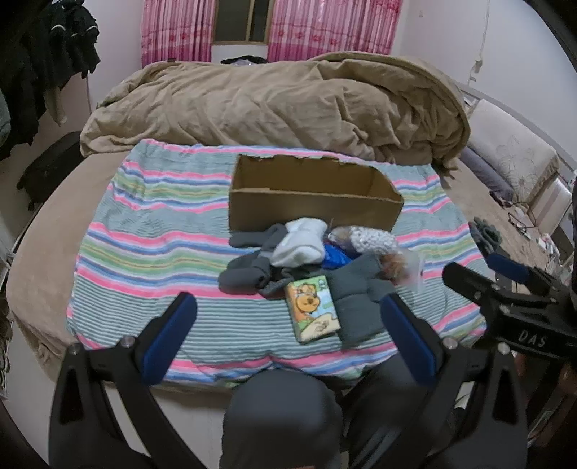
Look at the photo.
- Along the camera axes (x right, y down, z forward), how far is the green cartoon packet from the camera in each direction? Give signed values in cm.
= (2.6, 7.8, 21.9)
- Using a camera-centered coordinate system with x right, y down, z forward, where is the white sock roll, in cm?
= (1.6, 0.9, 24.1)
